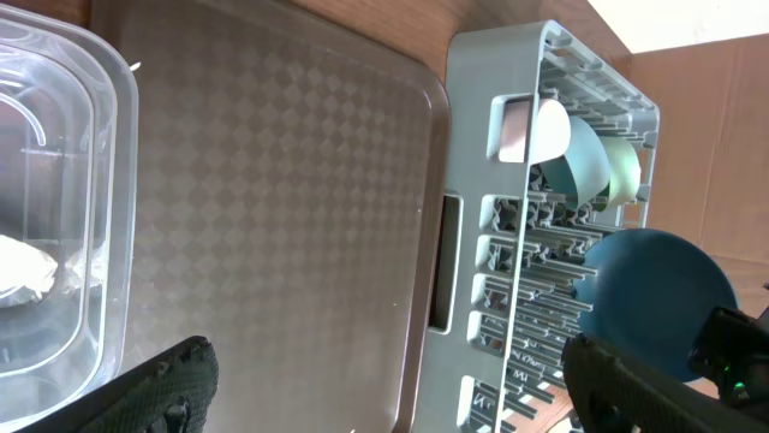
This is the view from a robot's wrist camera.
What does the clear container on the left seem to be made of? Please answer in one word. Plastic
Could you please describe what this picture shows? A gripper's view looks down on a brown checkered tray between a clear container and a grey rack holding colourful dishes.
Operator question: is the light-blue bowl at pixel 582,170 to the gripper's left in this view? No.
how far the point at pixel 23,267 from gripper fingers
Report lengths in cm. Number only. 19.2
How far must the jaws travel forward to reach the level of the light-blue bowl at pixel 582,170 (cm)? Number only. 34.5
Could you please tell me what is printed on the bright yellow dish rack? The rack is grey, not yellow.
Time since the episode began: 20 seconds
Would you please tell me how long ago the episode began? 20 seconds ago
